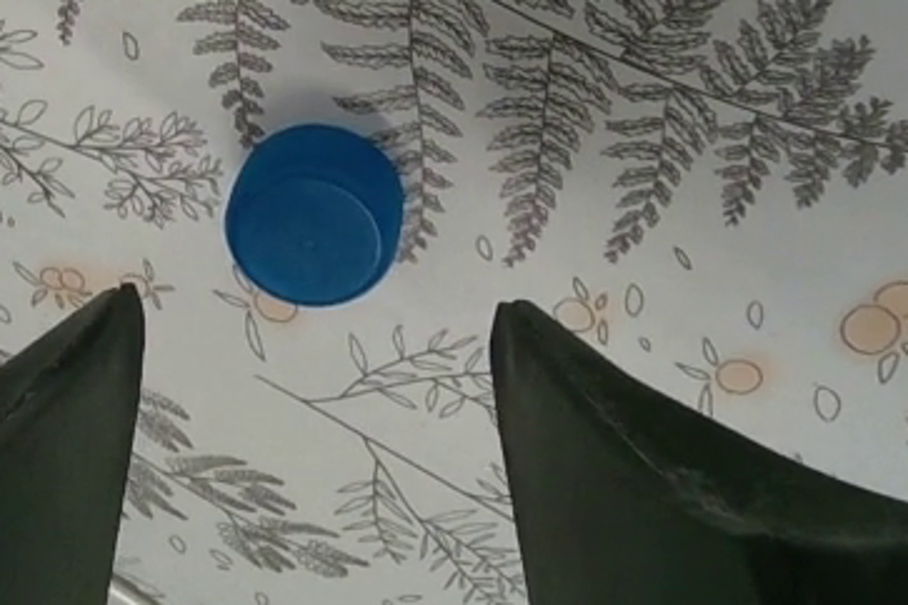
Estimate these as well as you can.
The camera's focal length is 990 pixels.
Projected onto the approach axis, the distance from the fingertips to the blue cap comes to 1.9cm.
